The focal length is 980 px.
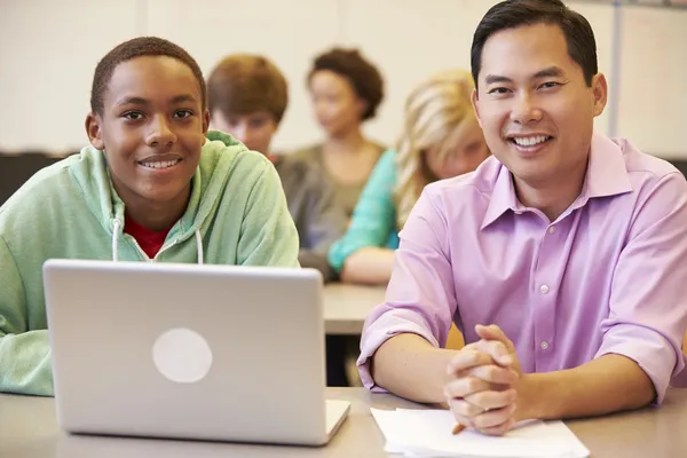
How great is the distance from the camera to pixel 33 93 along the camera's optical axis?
4855 mm

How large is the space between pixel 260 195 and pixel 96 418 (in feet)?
1.98

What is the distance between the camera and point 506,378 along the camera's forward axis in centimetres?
130

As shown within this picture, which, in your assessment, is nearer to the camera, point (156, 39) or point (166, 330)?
point (166, 330)

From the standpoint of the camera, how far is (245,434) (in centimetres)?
125

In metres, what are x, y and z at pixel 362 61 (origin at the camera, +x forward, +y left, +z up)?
(4.05, -0.08, 0.70)

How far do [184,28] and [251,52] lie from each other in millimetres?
353

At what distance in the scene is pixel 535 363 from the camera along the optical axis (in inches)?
67.3

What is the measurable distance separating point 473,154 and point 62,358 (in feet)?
6.53

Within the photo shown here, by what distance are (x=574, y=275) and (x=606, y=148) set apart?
0.77ft

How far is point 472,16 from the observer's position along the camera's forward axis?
4895 millimetres

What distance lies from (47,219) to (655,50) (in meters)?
3.99

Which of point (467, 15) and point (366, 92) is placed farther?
point (467, 15)

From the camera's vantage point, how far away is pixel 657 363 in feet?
4.84

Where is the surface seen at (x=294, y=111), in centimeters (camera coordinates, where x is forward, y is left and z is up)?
(494, 25, 59)

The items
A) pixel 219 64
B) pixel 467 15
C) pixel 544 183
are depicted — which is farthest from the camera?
pixel 467 15

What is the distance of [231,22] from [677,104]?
2.33 meters

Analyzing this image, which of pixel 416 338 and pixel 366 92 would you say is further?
pixel 366 92

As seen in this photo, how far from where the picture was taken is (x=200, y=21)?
4863 mm

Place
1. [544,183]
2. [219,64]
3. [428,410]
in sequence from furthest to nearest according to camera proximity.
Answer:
[219,64] > [544,183] > [428,410]

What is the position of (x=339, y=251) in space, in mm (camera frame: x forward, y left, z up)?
(3045, 12, -70)

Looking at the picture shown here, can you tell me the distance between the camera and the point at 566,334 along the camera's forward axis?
1.69m

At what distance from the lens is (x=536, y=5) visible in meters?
1.67
